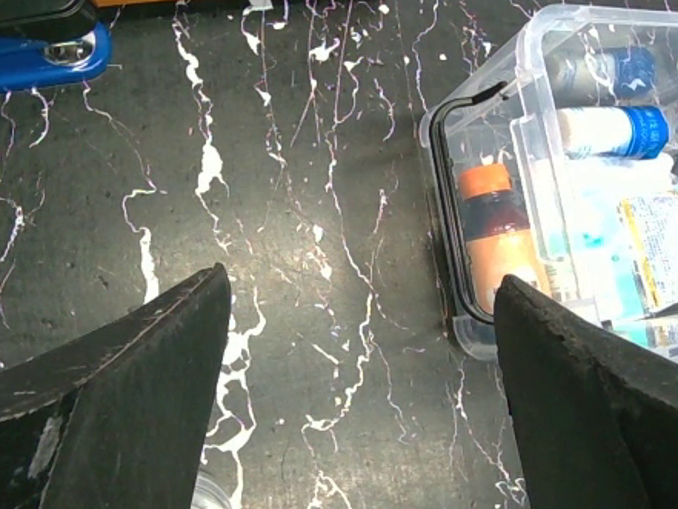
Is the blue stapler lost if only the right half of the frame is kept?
Yes.
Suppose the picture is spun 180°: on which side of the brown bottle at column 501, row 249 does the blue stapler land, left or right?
Right.
